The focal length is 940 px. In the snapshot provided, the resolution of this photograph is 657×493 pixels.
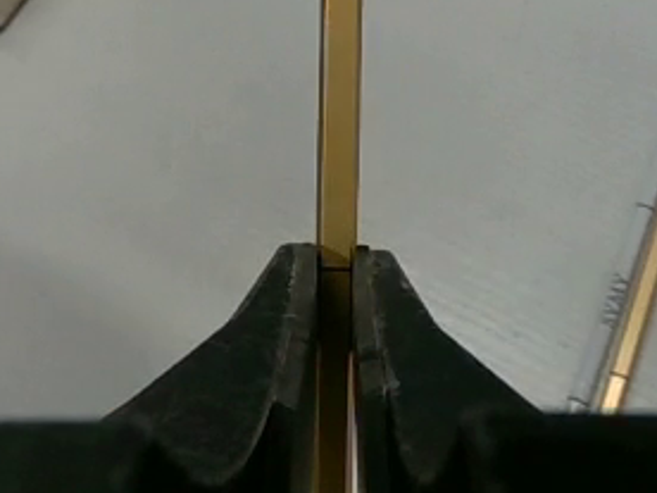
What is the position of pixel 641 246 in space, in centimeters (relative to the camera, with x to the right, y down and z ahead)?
(11.1, 0.0, 33.2)

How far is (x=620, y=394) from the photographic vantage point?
0.316 m

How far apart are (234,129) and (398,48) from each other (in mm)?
77

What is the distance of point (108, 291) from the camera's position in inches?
15.20

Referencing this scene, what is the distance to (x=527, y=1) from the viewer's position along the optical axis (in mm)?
377

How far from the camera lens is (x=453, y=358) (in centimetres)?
9.9

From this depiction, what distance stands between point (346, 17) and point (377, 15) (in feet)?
0.865

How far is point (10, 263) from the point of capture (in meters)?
0.404

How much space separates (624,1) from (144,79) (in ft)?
0.687

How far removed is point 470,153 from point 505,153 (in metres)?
0.014

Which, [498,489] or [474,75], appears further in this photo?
[474,75]

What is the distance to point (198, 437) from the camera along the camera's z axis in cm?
7.9

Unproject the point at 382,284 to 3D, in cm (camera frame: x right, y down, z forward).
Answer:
(0.7, 0.5, 12.6)

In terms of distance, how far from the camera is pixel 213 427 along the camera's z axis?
0.267 ft

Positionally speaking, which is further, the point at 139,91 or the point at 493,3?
the point at 139,91

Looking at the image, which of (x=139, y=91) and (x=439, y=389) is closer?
(x=439, y=389)

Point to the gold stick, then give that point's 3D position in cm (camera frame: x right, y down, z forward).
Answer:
[341,46], at (0.2, -3.0, 14.0)

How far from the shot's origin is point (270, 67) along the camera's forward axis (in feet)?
1.313
